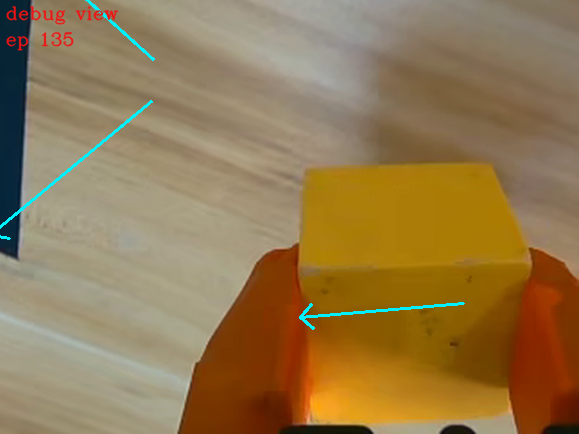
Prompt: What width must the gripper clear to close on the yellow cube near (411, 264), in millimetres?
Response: 40

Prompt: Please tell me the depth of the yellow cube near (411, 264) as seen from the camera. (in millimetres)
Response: 123

